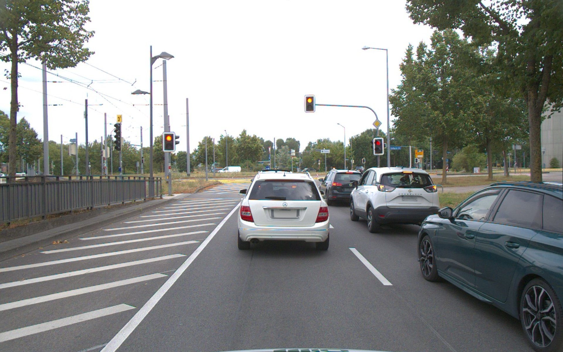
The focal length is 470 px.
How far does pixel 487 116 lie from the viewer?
39.8 metres

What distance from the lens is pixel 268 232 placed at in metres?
8.21

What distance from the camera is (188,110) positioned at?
5415 centimetres

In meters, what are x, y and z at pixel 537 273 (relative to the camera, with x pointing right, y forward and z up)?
(2.26, 4.26, -0.86)

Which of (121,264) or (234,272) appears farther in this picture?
(121,264)

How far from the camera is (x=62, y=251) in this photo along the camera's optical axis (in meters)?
8.71

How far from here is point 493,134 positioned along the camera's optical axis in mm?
43428

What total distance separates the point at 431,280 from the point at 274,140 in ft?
112

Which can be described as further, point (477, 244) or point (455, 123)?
point (455, 123)

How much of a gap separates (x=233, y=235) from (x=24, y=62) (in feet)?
19.2

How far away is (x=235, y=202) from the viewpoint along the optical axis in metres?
20.8

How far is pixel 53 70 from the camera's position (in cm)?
1126

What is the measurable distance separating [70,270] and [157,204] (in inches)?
435

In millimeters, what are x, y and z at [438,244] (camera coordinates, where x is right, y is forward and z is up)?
(2093, 6510, -937)

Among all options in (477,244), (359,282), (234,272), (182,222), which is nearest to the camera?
(477,244)

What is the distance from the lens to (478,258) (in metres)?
5.27

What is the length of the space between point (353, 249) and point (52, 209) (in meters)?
7.04

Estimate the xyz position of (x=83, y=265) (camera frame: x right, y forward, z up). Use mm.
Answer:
(-3242, 7578, -1408)

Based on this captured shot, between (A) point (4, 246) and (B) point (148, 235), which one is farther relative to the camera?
(B) point (148, 235)

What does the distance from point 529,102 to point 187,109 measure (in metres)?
46.6

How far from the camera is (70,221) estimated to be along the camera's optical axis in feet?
38.1

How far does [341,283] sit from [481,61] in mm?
7917

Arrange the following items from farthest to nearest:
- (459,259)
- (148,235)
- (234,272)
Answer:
(148,235)
(234,272)
(459,259)
